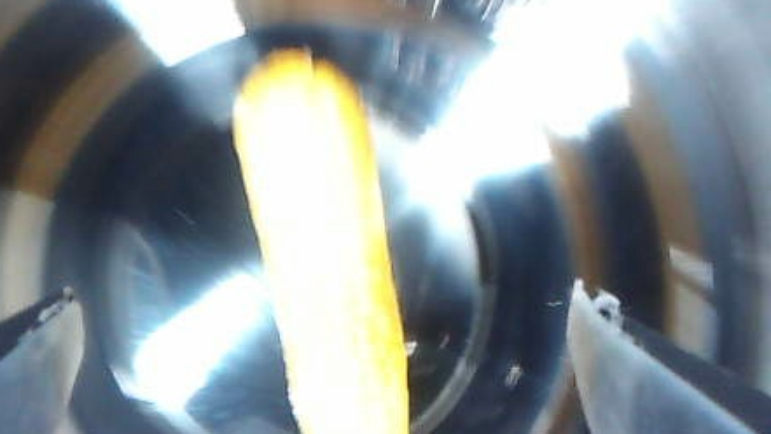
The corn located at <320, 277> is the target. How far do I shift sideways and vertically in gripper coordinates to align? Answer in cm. Left 0.5 centimetres, down 4.5 centimetres
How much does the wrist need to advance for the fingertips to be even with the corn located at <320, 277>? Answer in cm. 9.1 centimetres
